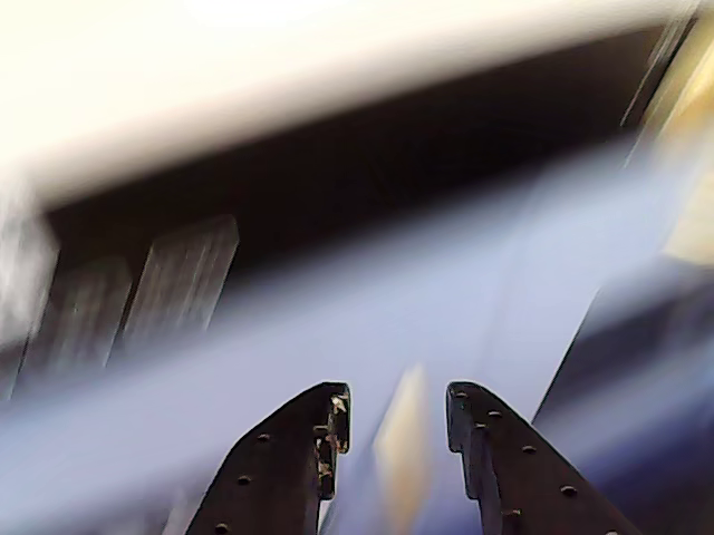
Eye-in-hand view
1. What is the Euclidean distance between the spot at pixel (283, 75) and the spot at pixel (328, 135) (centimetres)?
about 2.0 centimetres
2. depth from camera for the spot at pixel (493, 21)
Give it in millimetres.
about 193 millimetres
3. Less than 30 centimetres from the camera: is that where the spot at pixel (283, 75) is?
yes
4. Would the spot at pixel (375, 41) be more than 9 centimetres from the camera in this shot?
yes
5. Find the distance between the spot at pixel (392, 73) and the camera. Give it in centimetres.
about 18.9 centimetres
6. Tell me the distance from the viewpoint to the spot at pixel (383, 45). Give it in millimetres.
about 184 millimetres
